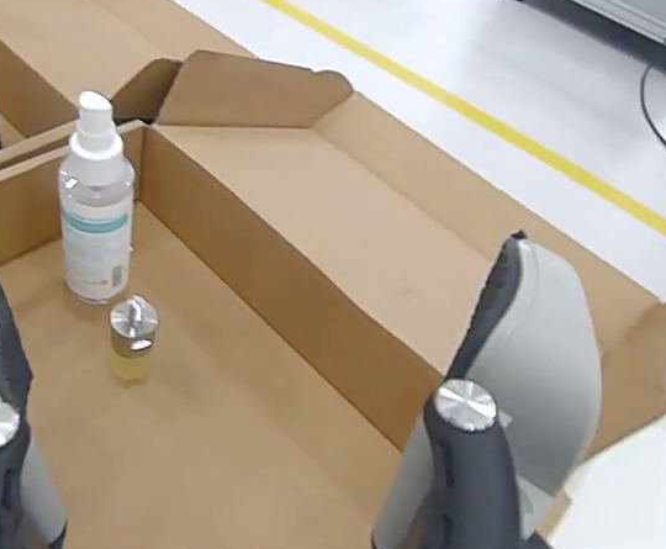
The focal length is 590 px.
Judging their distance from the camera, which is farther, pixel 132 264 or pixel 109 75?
pixel 109 75

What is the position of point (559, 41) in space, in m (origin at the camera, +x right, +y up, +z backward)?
(0.985, 1.031, -2.704)

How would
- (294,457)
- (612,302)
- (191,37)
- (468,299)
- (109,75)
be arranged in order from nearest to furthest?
(294,457)
(468,299)
(109,75)
(612,302)
(191,37)

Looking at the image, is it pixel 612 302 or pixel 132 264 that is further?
pixel 612 302

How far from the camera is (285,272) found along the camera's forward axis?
1.176 ft

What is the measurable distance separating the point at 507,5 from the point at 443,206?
8.937 feet

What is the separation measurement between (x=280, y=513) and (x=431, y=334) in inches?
5.00

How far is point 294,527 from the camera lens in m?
0.308

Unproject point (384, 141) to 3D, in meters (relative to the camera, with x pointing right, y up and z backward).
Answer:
(0.043, 0.122, -0.550)

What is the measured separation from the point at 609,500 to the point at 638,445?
0.054 meters

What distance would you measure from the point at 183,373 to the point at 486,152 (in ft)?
5.453

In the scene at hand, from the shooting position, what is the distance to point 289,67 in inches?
19.00

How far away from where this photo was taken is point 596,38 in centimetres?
285.0

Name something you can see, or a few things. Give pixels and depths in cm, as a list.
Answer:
- bottle [95, 220]: 30.2 cm

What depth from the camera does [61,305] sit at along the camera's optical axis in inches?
13.75

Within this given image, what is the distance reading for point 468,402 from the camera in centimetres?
9.3

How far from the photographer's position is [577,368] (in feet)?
0.318

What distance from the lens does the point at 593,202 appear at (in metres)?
1.847
